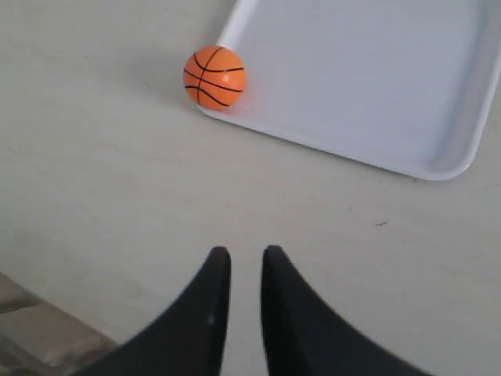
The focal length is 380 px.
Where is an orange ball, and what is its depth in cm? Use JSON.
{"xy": [214, 77], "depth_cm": 34.2}
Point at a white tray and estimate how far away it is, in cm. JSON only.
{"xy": [438, 168], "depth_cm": 31.3}
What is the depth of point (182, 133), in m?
0.399
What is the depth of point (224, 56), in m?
0.348
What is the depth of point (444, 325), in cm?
28.1
